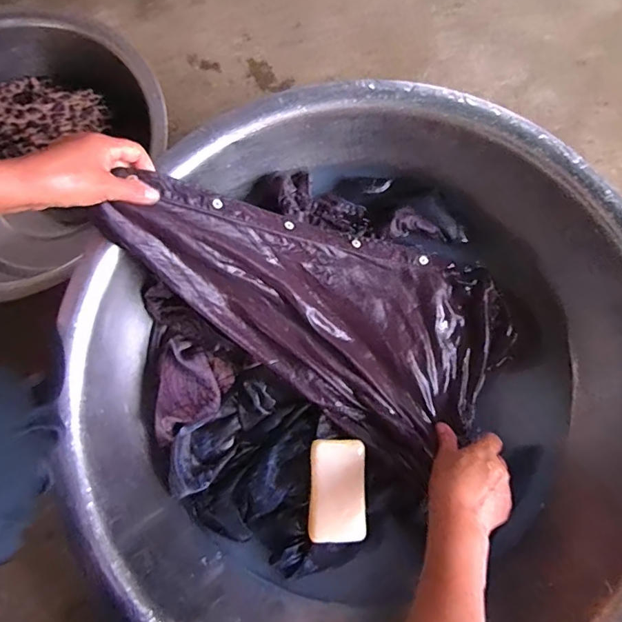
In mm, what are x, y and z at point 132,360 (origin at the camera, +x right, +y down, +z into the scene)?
(-222, 60, 567)

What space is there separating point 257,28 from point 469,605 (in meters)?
0.82

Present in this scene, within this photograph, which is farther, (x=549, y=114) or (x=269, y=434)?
(x=549, y=114)

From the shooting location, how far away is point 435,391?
0.58 meters

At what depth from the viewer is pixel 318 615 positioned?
0.57m

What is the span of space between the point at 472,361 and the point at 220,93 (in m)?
0.57

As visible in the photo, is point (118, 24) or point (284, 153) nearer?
point (284, 153)

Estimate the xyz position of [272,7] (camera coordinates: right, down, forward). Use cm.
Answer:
(-6.6, -52.0, 73.3)

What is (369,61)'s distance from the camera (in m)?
0.73

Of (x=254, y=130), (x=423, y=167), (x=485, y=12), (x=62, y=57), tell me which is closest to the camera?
(x=254, y=130)

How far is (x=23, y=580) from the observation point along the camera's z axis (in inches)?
24.92

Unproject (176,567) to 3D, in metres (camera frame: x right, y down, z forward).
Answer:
(-0.146, 0.274, 0.514)

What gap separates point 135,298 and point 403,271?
337 millimetres

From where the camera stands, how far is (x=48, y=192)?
38.0 cm

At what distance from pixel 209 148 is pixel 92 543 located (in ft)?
1.41

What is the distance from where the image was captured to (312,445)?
54.5cm

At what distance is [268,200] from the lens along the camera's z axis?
2.015ft

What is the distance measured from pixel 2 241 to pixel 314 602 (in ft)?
2.17

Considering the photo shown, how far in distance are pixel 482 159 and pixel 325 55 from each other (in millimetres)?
353

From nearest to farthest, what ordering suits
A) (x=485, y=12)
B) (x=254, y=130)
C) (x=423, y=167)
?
(x=254, y=130) < (x=423, y=167) < (x=485, y=12)

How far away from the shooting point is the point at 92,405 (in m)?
0.49

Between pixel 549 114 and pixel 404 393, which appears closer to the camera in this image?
pixel 404 393

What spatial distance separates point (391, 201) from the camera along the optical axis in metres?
0.61
